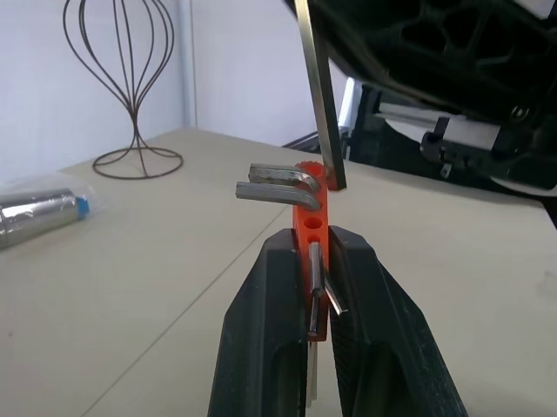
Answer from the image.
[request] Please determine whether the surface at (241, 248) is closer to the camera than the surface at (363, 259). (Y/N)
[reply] N
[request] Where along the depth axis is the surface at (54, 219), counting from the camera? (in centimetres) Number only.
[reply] 42.6
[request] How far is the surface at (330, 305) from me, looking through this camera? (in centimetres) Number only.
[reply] 7.3
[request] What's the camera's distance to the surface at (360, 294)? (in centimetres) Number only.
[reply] 6.6
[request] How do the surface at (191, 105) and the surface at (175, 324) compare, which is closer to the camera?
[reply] surface at (175, 324)
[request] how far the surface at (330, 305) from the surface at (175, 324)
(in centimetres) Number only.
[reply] 27.4
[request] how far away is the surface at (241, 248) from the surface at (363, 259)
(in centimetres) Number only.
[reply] 35.7
